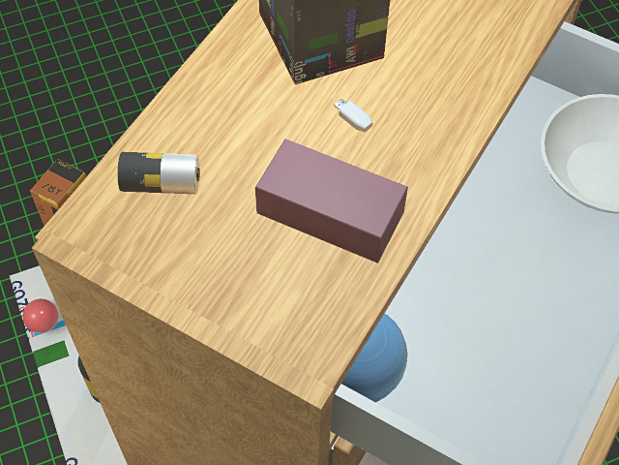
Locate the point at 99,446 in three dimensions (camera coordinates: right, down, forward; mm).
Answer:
(-229, 233, 1107)

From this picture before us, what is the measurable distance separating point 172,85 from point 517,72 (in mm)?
247

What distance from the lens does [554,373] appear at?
0.710 meters

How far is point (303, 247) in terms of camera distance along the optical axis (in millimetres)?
650

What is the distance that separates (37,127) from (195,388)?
1666 mm

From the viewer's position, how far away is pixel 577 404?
69.8 cm

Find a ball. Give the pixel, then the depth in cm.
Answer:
(41,316), 114.8 cm

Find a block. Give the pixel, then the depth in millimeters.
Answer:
(331,200), 632 millimeters

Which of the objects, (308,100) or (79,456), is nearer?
(308,100)

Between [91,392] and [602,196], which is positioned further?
[91,392]

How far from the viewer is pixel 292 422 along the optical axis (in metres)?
0.639

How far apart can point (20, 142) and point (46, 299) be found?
3.714ft

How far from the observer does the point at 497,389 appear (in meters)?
0.703

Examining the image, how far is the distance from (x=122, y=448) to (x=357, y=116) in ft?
1.450

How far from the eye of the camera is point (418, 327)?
727mm

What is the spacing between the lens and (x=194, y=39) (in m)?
2.376

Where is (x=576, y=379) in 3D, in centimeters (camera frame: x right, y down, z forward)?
(18.6, 10.2, 70.8)

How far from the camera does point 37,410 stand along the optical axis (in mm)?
1894

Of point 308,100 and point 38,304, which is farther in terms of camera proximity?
point 38,304
